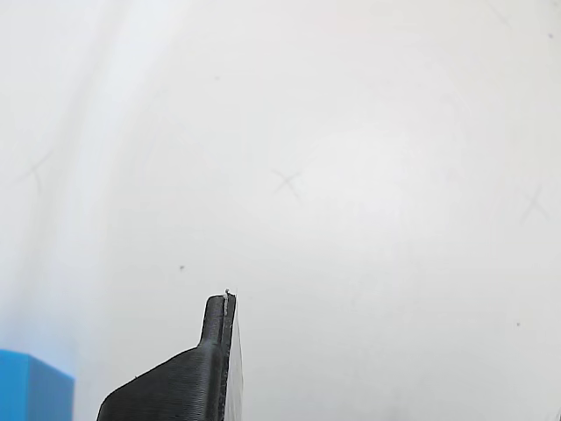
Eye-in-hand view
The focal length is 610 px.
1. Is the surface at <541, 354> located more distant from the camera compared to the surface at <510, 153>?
No
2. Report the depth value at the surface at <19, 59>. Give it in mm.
Around 243 millimeters
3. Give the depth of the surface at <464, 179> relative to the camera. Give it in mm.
Around 243 millimeters
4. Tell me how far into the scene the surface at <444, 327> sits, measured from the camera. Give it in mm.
Around 218 millimeters
